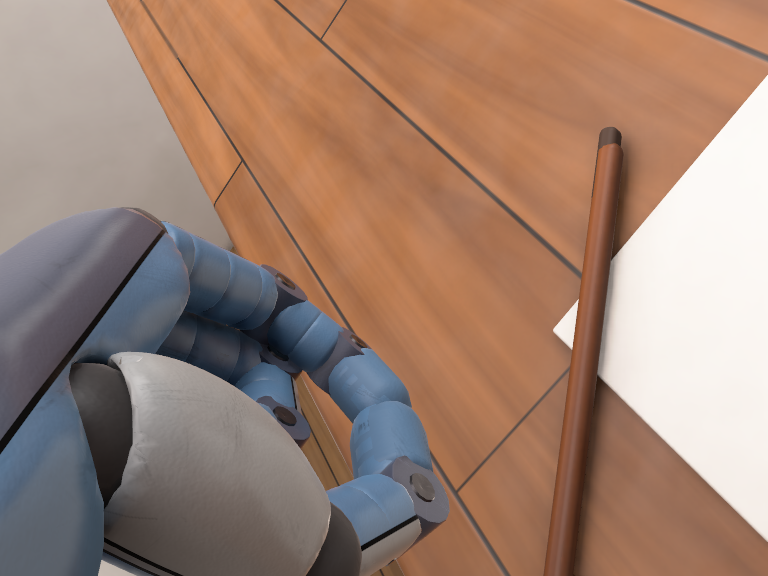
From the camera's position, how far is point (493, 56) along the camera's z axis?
369 mm

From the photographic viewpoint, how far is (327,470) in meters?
1.451

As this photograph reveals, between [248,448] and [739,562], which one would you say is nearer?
[248,448]

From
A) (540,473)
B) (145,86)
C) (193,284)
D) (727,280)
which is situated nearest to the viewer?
(193,284)

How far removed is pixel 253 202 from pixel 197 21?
0.288 m

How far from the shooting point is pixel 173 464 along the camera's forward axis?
0.250ft

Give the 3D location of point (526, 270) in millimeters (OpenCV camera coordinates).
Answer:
(66, -8, 313)

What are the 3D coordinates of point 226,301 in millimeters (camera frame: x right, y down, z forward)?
(-31, 3, 133)

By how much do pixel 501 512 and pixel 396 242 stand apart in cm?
16.0

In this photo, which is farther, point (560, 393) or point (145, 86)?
point (145, 86)

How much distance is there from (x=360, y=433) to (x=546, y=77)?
25.9 cm

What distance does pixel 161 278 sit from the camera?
0.334 feet

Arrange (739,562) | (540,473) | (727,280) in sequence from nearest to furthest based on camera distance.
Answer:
1. (739,562)
2. (727,280)
3. (540,473)

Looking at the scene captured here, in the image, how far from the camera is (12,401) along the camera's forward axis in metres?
0.066

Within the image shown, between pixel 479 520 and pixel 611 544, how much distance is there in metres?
0.060

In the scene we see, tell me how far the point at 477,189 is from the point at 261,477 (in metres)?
0.283

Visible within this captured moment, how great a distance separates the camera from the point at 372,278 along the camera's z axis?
38.6cm

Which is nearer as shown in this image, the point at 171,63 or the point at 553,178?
the point at 553,178

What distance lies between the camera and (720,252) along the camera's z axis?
0.251m

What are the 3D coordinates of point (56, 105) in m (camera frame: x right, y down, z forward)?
(-0.756, -0.421, 1.549)

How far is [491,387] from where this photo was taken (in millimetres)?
308

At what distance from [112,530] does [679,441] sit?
0.217m

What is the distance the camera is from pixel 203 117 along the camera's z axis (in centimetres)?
60.6
